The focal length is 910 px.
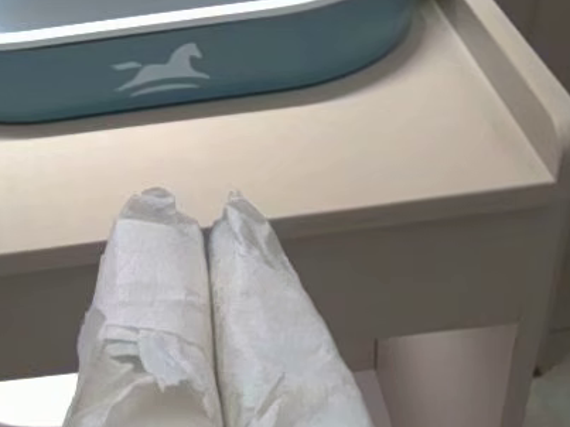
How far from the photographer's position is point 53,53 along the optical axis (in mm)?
546

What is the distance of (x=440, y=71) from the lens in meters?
0.587

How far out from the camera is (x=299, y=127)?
1.800ft

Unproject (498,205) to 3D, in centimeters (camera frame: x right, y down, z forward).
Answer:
(10.5, -0.2, 49.4)

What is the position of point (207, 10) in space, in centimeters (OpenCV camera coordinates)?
(-4.7, -11.6, 55.1)

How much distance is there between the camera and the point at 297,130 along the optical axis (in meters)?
0.546

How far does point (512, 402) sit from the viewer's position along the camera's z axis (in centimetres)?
59.8

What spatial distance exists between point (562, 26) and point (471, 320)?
0.766 m

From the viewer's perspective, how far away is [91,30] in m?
0.542

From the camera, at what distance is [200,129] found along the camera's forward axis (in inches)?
21.89

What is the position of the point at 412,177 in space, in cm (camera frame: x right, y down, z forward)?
(6.3, -1.7, 50.1)

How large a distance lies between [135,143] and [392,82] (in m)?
0.159

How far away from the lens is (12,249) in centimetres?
46.8

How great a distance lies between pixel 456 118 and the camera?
54.4 centimetres
